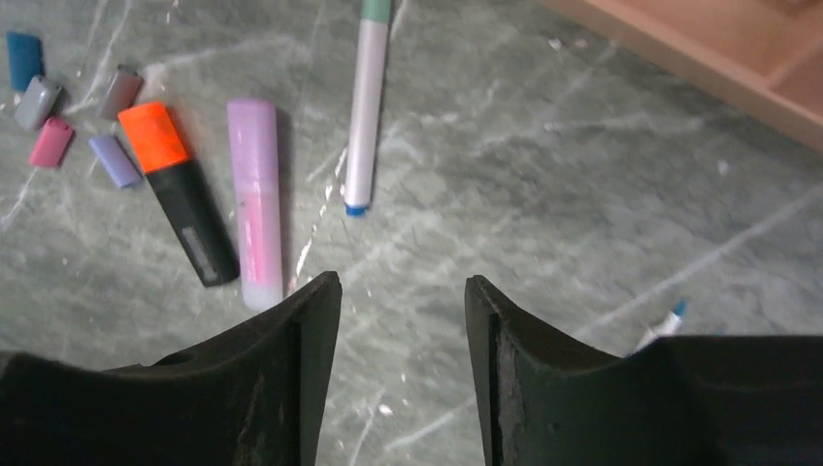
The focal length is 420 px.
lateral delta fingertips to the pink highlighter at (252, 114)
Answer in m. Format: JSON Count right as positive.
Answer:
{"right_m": -0.074}
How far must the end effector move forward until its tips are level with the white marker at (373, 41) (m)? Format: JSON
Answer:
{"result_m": 0.105}
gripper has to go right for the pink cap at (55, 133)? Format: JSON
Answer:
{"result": false}
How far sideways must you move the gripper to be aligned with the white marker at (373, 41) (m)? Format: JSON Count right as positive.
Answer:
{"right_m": -0.015}
